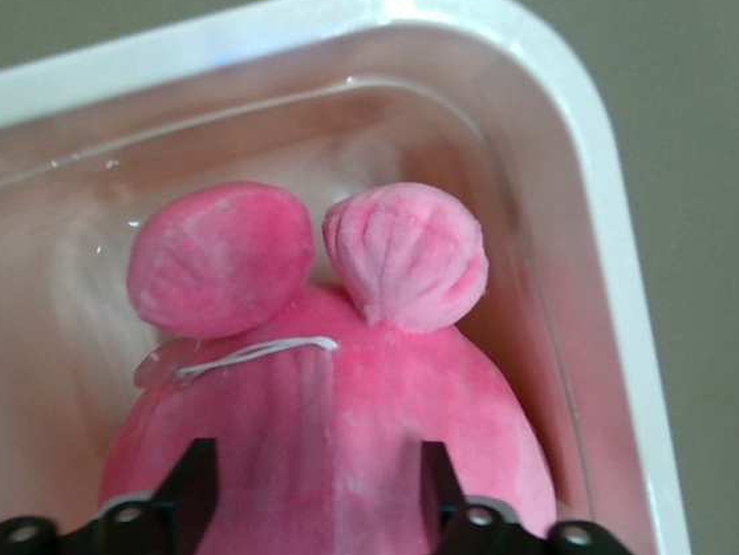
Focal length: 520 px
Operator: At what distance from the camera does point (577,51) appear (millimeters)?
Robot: 277 mm
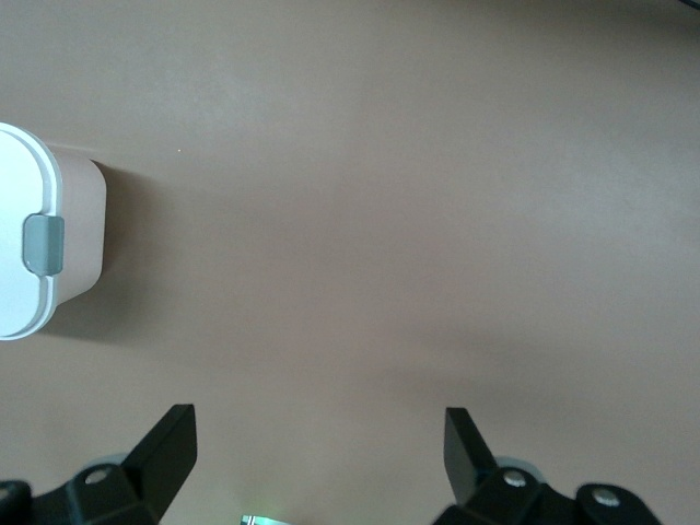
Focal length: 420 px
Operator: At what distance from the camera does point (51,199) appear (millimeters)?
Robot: 455 mm
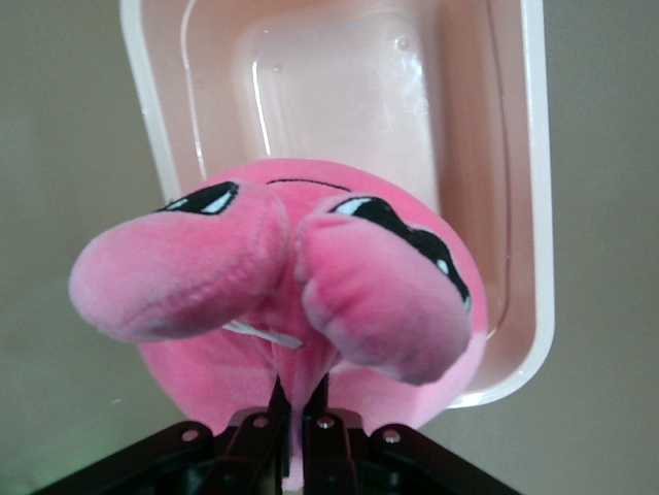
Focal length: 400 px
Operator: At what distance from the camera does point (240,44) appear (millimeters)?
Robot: 351 mm
